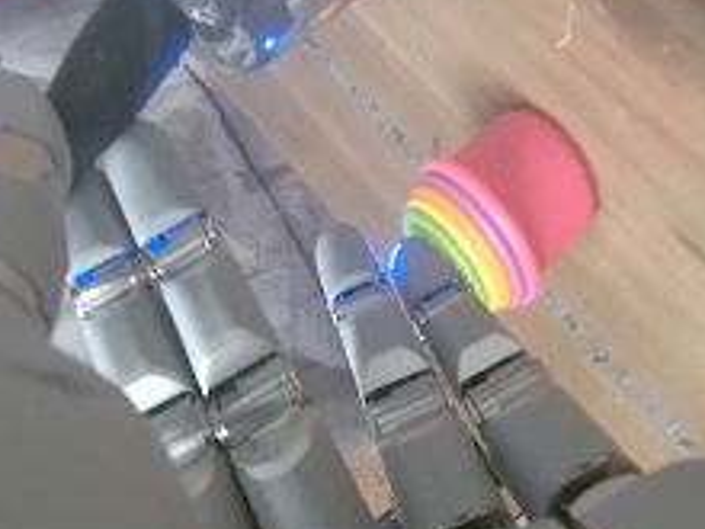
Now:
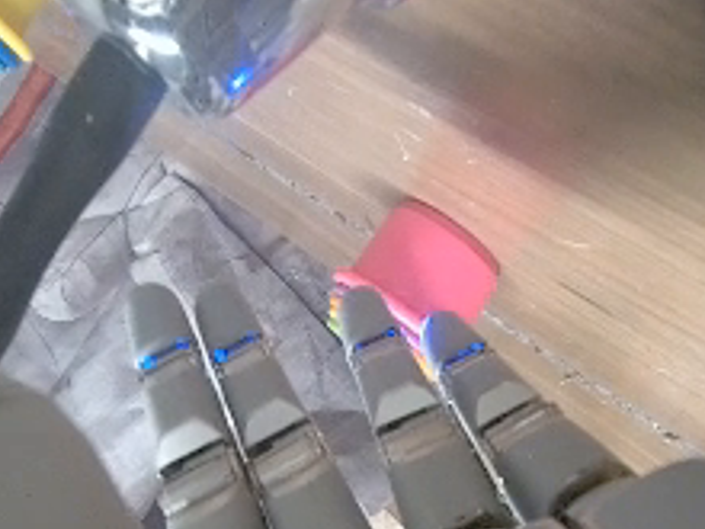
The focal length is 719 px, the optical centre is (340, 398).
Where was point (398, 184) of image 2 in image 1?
[521, 85]
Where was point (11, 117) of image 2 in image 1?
out of view
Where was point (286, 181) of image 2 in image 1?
[347, 82]
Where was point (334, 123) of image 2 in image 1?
out of view
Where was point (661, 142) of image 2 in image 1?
out of view
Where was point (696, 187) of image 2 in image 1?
out of view
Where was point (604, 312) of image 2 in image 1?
out of view
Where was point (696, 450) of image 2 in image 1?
out of view
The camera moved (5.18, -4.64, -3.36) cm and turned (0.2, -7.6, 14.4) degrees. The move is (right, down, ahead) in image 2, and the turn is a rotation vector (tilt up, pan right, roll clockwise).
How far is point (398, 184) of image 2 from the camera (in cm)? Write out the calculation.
Same point in image 1: (521, 85)
Lens distortion: small, but non-square pixels can throw off triangulation
Depth: about 29.9 cm
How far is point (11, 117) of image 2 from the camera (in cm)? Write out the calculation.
Same point in image 1: out of view, so can't triangulate
Depth: about 87.9 cm
